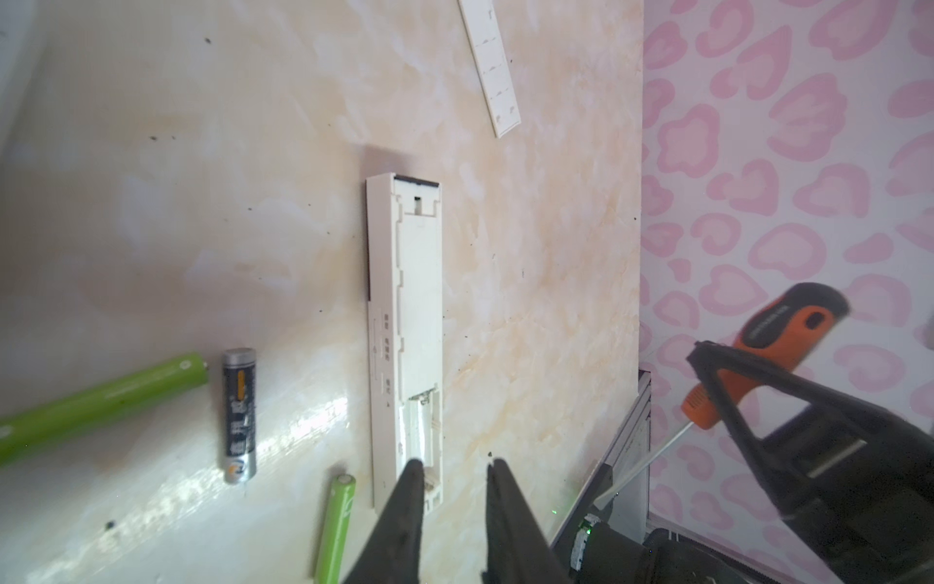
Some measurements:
(1) in gripper-cam coordinates, is the green battery at x=121, y=396 an up move or a down move?
a: up
b: down
Solution: a
(2) Out of the screwdriver at x=786, y=329 and the dark battery at x=238, y=357, which is closer to the end effector?
a: the dark battery
b: the screwdriver
Solution: a
(3) Is the green battery at x=121, y=396 located on the left relative to the gripper in this image?
a: Yes
b: No
Solution: a
(4) How far to go forward till I'm level with the green battery at x=121, y=396?
Solution: 8 mm
